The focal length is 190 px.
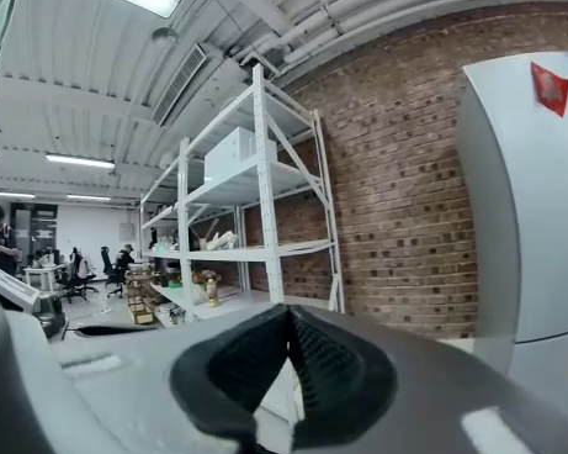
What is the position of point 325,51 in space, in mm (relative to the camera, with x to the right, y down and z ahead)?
(342, -1455, 1145)

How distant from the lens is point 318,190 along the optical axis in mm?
1101

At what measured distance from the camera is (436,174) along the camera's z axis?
0.85m

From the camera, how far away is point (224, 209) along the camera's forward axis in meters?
1.96

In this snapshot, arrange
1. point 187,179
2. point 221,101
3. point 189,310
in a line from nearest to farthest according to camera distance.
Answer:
point 189,310
point 221,101
point 187,179

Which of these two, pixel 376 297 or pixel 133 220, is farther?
pixel 133 220

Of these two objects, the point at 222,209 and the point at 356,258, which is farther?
the point at 222,209

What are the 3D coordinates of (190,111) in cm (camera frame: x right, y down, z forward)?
(-108.3, -129.8, 176.9)

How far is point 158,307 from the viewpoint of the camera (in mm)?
2240

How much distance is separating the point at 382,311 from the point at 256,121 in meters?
1.31

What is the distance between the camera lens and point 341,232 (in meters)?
1.24

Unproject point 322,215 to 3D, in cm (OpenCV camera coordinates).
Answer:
(28.1, -8.5, 134.5)

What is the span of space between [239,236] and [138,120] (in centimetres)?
202.7

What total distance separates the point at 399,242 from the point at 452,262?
0.33 m

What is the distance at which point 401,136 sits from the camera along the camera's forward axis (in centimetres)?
95.6

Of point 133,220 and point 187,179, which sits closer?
point 187,179

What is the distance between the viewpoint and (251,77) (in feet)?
4.77

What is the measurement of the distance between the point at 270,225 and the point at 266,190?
14.3 centimetres

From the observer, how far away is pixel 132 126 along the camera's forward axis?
217.5 centimetres

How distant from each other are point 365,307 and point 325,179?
90.4 centimetres

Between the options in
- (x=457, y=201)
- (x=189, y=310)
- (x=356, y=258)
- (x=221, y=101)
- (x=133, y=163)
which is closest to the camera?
(x=457, y=201)

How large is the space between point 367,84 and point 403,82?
258mm

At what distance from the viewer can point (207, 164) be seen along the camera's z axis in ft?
3.94
